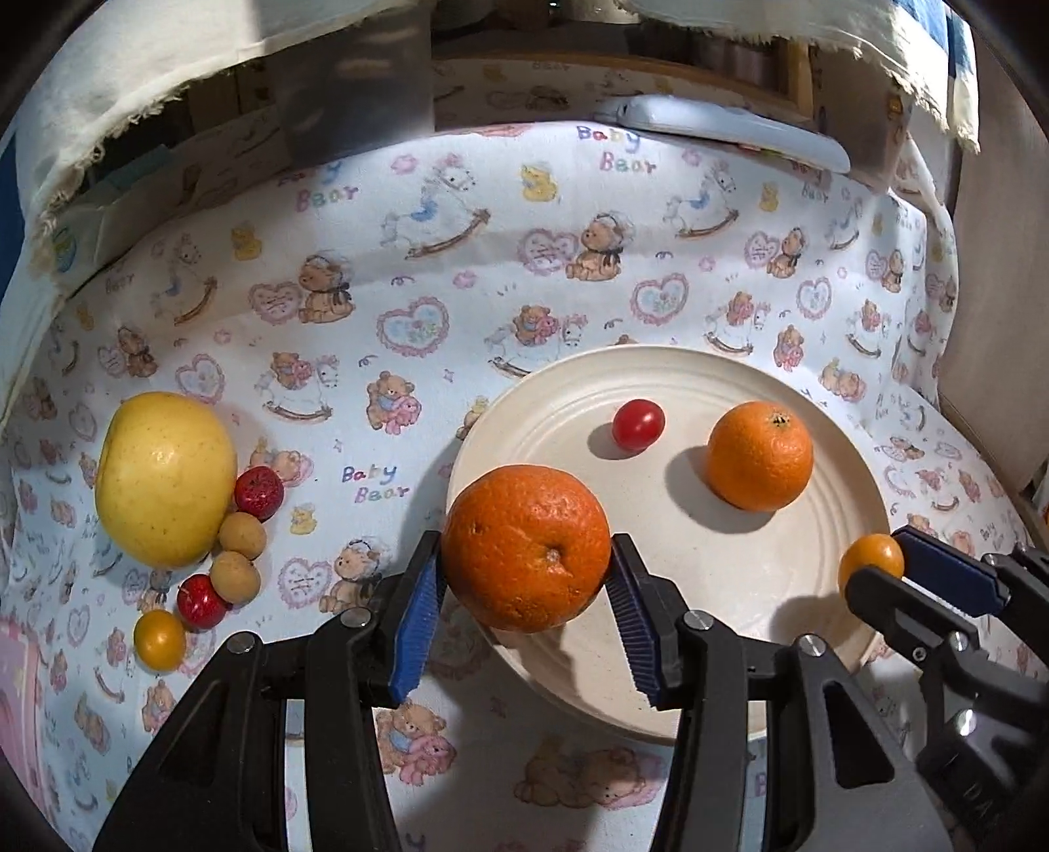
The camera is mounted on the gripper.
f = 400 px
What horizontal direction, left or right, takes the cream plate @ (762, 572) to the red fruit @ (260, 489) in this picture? left
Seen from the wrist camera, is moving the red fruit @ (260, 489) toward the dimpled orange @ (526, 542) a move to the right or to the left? right
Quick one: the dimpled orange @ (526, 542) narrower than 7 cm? yes
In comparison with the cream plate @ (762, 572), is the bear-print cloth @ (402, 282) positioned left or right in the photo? left
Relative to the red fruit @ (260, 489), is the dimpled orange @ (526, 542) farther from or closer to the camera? closer
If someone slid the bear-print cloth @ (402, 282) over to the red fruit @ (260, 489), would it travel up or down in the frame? down
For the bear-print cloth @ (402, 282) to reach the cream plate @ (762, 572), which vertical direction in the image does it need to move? down
